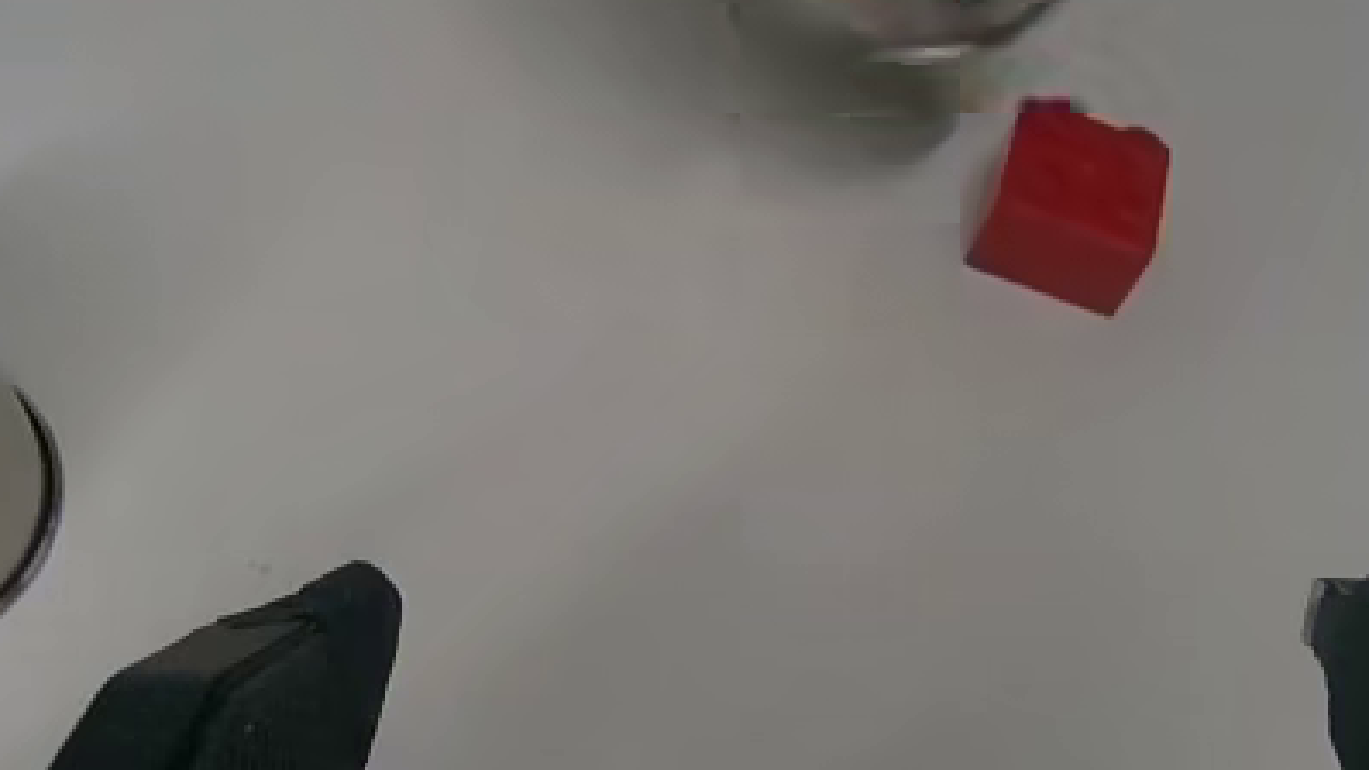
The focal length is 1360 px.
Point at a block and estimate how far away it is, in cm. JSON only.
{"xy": [1071, 221], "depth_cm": 25.3}
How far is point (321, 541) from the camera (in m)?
0.22
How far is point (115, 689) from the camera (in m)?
0.08
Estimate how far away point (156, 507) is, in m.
0.22
